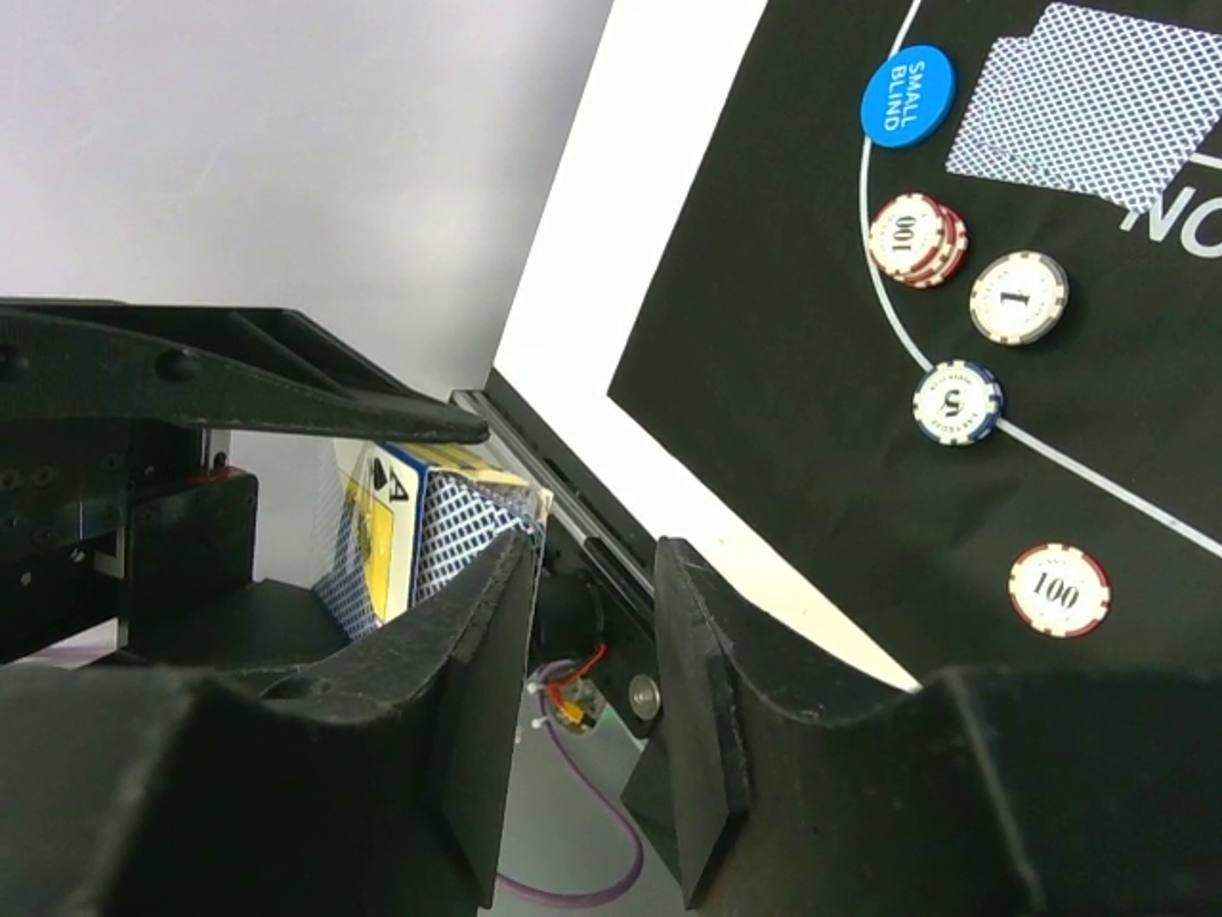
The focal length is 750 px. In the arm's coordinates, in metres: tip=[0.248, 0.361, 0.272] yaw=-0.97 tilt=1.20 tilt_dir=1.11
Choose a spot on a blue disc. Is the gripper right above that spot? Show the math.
Blue disc: pixel (909, 94)
Going straight down, the gripper lands at: (1091, 535)
Offset right in the image ≈ -0.069 m
Offset up in the image ≈ 0.225 m
Image right, in the arm's axes = (cos(yaw), sin(yaw)) = (cos(-0.97), sin(-0.97)) = (0.565, -0.825)
Image up, in the arm's axes = (-sin(yaw), cos(yaw)) = (0.825, 0.565)
Move = offset right × image right + offset up × image up = -0.069 × (0.565, -0.825) + 0.225 × (0.825, 0.565) = (0.147, 0.184) m
Goal = tip + move = (0.248, 0.361) + (0.147, 0.184) = (0.395, 0.545) m
Length of the move = √(0.147² + 0.184²) = 0.236 m
Lined up (within 0.02 m)? 0.236 ≥ 0.02, so no
